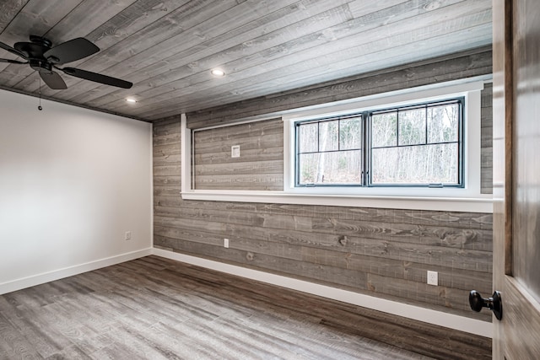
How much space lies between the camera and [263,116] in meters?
3.44

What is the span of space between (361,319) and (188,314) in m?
1.60

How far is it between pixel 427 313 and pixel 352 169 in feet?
4.90

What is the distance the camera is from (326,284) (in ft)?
9.62

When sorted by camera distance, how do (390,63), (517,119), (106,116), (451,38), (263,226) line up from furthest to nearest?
1. (106,116)
2. (263,226)
3. (390,63)
4. (451,38)
5. (517,119)

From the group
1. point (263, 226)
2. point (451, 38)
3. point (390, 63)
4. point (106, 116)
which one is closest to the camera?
point (451, 38)

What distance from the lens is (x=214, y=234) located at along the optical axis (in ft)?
12.8

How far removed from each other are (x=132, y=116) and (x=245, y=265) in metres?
2.96

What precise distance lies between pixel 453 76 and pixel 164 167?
4023 mm

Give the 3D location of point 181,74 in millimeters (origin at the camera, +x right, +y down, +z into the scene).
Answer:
(-875, -1047, 2693)

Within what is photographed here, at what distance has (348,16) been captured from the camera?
1747 millimetres

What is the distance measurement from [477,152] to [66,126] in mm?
4648

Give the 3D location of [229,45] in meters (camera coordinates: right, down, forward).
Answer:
(-0.31, -1.05, 2.11)

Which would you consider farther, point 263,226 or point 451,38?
point 263,226

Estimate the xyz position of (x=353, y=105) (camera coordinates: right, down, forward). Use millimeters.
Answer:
(868, -775, 2832)

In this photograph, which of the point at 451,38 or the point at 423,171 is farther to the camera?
the point at 423,171

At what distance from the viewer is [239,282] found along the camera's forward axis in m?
3.39

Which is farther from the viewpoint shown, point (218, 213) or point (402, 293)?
point (218, 213)

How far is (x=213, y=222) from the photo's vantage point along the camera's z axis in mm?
3906

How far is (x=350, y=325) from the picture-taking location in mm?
2361

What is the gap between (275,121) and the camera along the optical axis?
3.39 metres

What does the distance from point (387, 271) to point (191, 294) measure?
2.08m

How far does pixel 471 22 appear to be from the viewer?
181cm
